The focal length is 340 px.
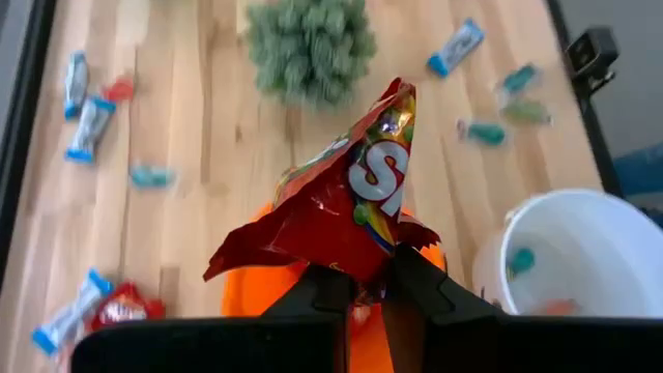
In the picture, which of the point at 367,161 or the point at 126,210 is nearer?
the point at 367,161

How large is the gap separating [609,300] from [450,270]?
5.79 inches

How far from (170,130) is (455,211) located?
0.376 m

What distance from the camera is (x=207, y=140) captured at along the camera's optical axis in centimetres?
43.3

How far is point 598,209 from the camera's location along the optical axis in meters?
0.296

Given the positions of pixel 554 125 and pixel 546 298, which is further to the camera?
pixel 554 125

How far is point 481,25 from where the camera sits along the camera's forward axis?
472mm

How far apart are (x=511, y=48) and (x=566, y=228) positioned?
0.866 feet

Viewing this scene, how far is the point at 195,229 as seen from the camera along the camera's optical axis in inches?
15.79

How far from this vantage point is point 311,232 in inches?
3.35

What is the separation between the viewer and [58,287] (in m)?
0.385

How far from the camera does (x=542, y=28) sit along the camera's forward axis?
467 mm

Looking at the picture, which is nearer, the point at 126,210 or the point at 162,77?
the point at 126,210

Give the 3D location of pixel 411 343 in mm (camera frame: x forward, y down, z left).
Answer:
(74, 34, -17)

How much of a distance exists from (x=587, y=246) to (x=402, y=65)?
0.998 ft

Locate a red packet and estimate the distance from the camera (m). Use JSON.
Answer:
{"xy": [347, 207], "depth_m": 0.087}

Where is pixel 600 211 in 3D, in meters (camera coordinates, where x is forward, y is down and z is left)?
(0.297, 0.020, -0.238)

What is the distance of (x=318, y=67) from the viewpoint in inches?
13.19
